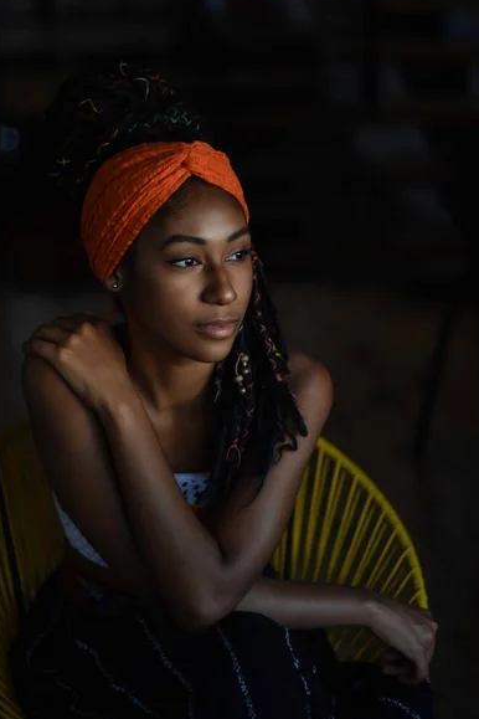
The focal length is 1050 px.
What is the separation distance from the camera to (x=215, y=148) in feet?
4.63

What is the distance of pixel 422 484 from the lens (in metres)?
3.06

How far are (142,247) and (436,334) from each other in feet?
10.7

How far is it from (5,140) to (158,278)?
16.3 feet

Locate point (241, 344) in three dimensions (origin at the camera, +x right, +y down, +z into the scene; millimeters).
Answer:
(3, -21, 1463)

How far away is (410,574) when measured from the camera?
1.56 metres

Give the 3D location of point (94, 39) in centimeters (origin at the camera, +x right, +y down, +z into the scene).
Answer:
(-104, -230, 753)

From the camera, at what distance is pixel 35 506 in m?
1.75

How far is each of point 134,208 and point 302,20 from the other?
6011 mm

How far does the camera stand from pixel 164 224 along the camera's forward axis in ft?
4.33

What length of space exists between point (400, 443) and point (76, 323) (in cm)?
206

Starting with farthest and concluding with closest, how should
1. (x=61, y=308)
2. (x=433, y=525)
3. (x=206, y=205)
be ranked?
(x=61, y=308)
(x=433, y=525)
(x=206, y=205)

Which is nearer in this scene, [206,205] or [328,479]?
[206,205]

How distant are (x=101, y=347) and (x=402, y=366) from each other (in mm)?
2781

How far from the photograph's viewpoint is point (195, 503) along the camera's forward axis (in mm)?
1519

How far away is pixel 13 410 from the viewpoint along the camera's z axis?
3.57 m

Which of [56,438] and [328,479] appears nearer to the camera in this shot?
[56,438]

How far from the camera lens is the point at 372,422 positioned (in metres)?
3.51

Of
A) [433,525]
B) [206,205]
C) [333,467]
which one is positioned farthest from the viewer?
[433,525]

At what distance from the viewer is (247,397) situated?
1464mm

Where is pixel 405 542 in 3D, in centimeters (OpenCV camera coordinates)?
(25, 28, 160)

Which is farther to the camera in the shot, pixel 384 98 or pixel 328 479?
pixel 384 98

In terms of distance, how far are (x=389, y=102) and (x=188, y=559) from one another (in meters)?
4.67
